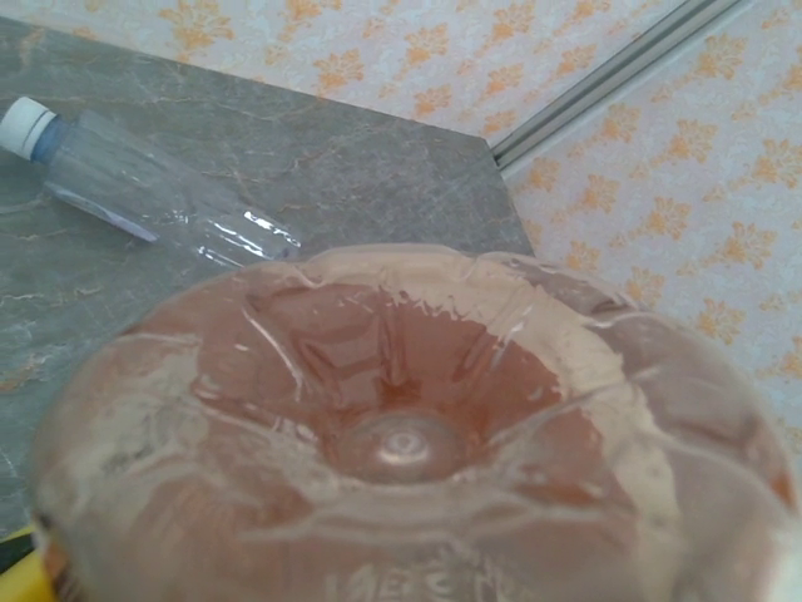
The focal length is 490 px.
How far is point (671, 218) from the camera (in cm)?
61.4
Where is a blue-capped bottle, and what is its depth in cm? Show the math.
Position in the image: (107, 172)
Edges: (125, 229), (166, 155)
Size in pixels = √((166 - 125)² + (229 - 155)²) = 85 px
Real size ≈ 5.5 cm
Depth = focal length × real size / size in pixels = 490 × 5.5 / 85 = 31.7 cm
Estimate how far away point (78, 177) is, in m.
0.285
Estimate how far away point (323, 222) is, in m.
0.447
